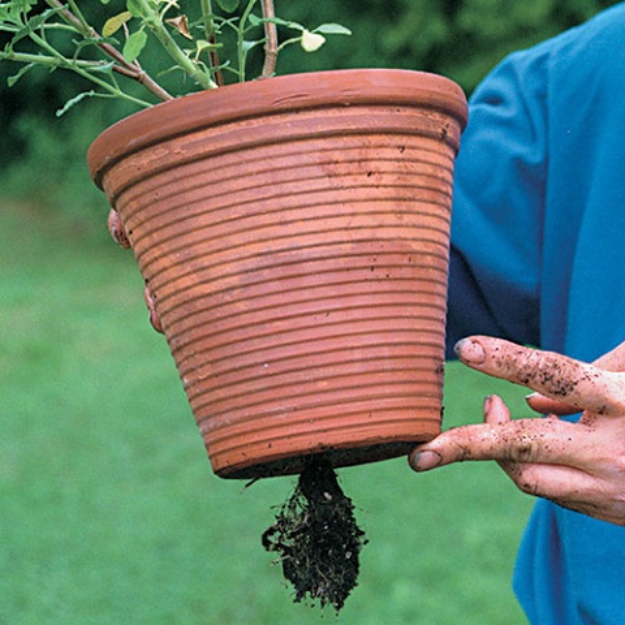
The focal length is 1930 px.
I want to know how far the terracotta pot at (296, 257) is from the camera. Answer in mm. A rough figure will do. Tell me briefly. Estimated at 984 millimetres.
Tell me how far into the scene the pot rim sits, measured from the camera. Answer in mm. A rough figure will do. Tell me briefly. The camera is 978 millimetres from the pot rim.
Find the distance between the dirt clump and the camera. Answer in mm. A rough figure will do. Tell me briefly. I'd say 1051 millimetres.
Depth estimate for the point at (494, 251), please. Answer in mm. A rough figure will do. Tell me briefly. Estimated at 1267 millimetres.
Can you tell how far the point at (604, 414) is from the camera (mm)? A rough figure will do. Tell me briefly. The camera is 1000 millimetres from the point at (604, 414).
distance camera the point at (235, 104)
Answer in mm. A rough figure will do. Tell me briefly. I'd estimate 981 millimetres.
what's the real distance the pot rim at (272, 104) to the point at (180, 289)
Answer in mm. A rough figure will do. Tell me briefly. Around 110 millimetres.
